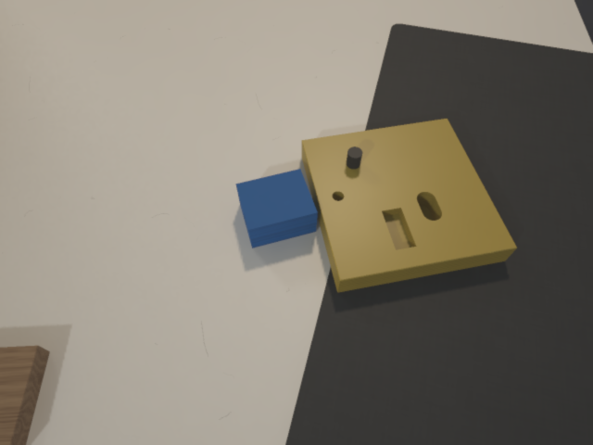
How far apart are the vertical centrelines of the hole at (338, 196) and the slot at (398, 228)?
2 in.
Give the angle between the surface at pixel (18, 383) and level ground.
0°.
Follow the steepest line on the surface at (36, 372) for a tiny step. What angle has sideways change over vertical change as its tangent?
0°.
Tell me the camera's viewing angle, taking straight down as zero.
32°.
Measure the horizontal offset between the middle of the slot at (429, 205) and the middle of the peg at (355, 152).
3 in.
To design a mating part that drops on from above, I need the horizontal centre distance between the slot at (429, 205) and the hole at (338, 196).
3 in.
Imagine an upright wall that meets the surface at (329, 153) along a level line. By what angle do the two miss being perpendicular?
0°.
